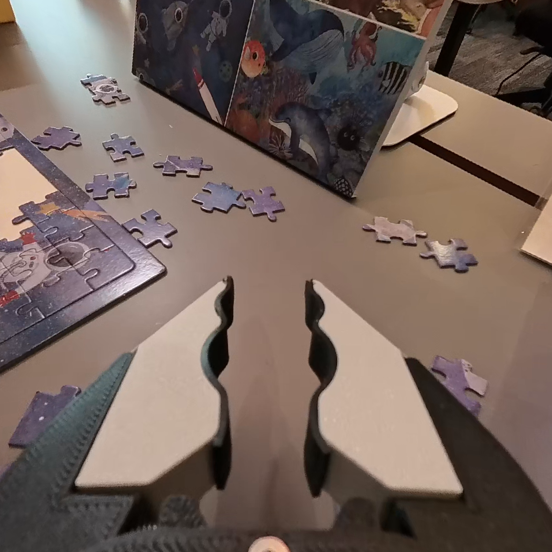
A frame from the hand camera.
Find the distance between the surface at (333, 138) and the camera. -> 0.303 m
Does the surface at (451, 115) lie farther from the camera than the surface at (176, 127)? Write 1 for yes and 0 for no. -> 1
Check which of the surface at (13, 409) and the surface at (15, 491) is farther from the camera. -> the surface at (13, 409)
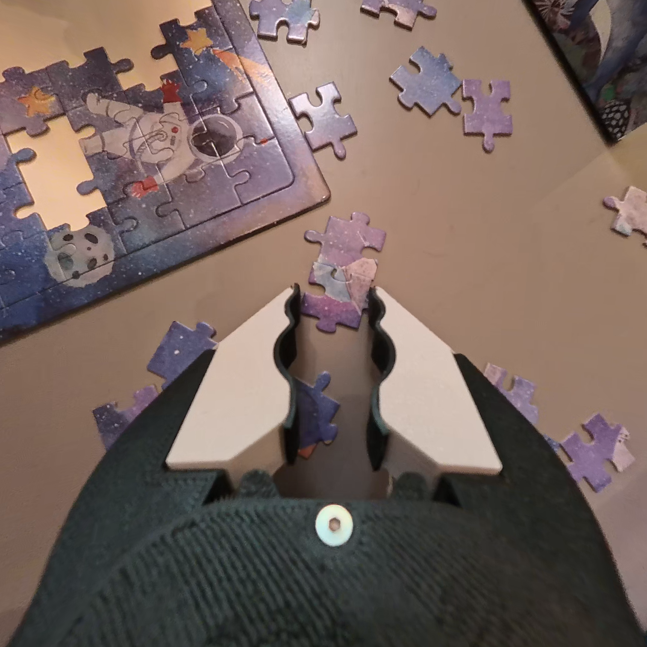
Find the distance between the surface at (27, 120) and the camera. -> 0.160 m
Does the surface at (9, 40) lie farther from the camera than the surface at (227, 340)? Write 1 for yes and 0 for no. -> 1
